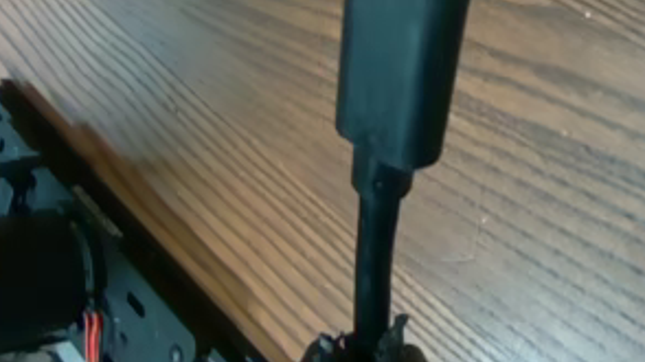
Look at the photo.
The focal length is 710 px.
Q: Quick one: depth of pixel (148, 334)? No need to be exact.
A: 36 centimetres
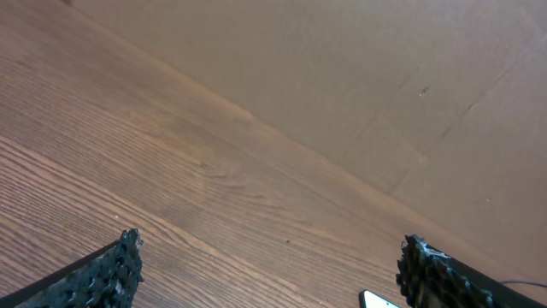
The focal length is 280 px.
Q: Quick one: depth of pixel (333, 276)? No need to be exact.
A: 35 centimetres
